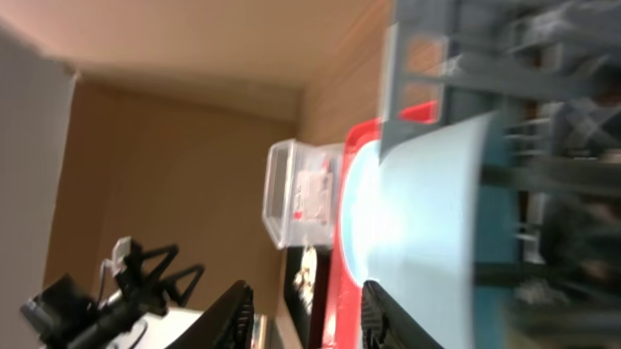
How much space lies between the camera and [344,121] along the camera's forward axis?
60.4cm

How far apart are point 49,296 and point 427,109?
555 mm

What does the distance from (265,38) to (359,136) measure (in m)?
0.368

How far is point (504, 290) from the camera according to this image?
0.170 meters

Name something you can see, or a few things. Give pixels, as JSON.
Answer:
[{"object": "pale blue-white bowl", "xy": [428, 228]}]

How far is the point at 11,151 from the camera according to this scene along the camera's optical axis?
1024 millimetres

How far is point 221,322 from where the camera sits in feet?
0.218

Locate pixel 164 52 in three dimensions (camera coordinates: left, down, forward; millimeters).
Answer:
(397, -331, 873)

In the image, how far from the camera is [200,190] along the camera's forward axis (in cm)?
107.0

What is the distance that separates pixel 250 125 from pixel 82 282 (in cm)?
71.8

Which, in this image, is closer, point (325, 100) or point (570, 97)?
point (570, 97)

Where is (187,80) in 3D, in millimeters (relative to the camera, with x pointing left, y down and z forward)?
(410, -312, 1074)

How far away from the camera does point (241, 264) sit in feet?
3.558

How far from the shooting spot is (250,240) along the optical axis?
3.589 feet

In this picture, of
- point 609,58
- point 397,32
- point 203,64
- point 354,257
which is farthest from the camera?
point 203,64

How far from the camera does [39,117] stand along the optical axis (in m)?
1.046

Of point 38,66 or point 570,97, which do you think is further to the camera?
point 38,66

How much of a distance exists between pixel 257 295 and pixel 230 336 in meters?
1.099
